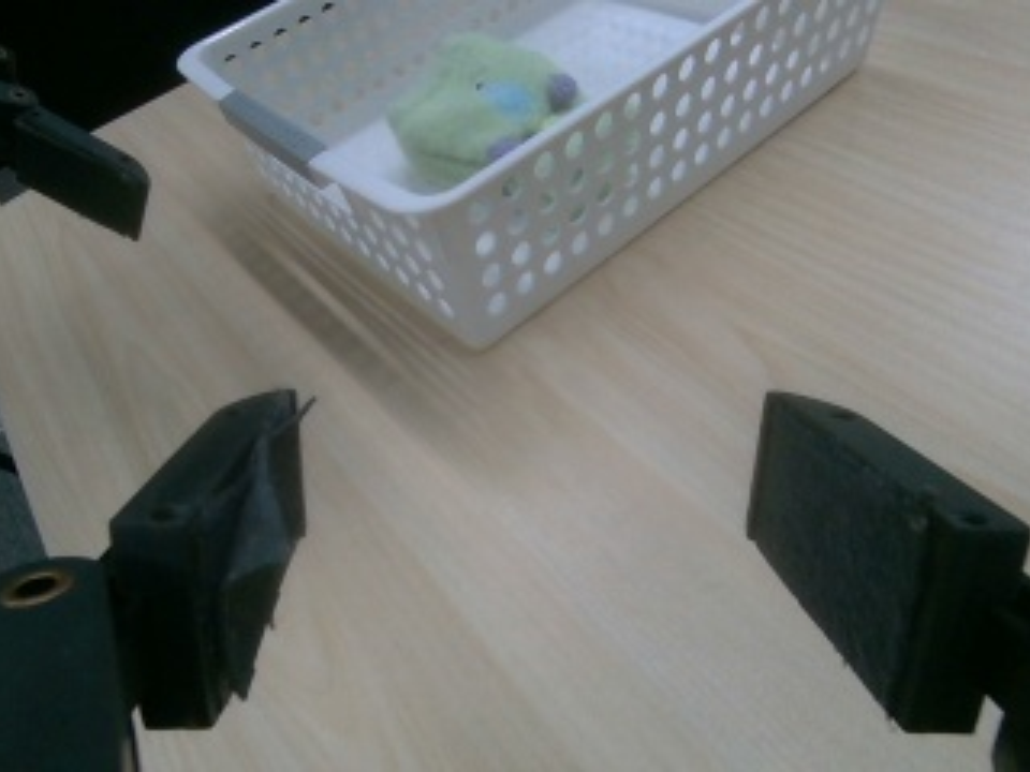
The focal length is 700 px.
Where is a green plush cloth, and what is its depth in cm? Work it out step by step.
Pixel: (490, 94)
Endpoints: (408, 151), (535, 52)
Span in the image = √((535 - 408)² + (151 - 52)²) = 161 px
True span ≈ 7.4 cm
Distance = focal length · true span / span in the image = 700 · 7.4 / 161 = 32.2 cm
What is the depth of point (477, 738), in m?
0.198
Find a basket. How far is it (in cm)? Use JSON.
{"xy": [696, 72], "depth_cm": 25.8}
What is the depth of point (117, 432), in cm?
30.3
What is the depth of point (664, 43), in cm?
39.7
